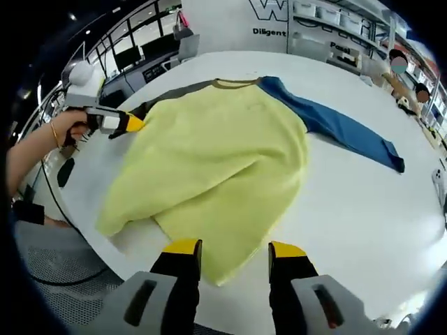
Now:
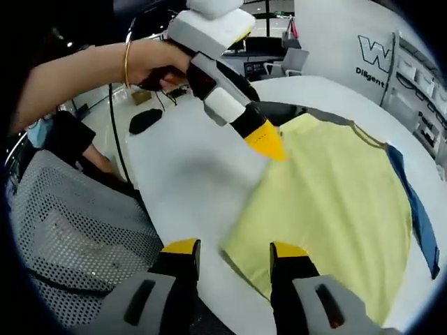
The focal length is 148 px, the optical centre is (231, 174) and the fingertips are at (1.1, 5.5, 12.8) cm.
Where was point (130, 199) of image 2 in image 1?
[68, 229]
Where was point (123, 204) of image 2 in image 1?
[65, 233]
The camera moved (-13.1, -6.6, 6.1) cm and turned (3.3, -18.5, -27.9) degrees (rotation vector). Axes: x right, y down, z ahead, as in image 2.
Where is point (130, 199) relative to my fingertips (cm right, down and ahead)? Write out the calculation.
Same point in image 1: (68, 229)
Lens distortion: too large to triangulate
Estimated depth: about 16.6 cm
Right of the camera: about -13.8 cm
Down from the camera: about 3.3 cm
From the fingertips = (right, down, depth) - fingertips = (-13.8, 3.3, 16.6) - (1.1, 5.5, 12.8) = (-14.9, -2.2, 3.8) cm
Would closing now pinch that exact spot? no
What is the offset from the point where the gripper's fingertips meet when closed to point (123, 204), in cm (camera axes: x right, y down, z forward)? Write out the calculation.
Same point in image 1: (65, 233)
Lens distortion: too large to triangulate
Estimated depth: about 15.1 cm
Right of the camera: about -14.0 cm
Down from the camera: about 3.8 cm
From the fingertips = (right, down, depth) - fingertips = (-14.0, 3.8, 15.1) - (1.1, 5.5, 12.8) = (-15.1, -1.7, 2.3) cm
Would closing now pinch that exact spot? no
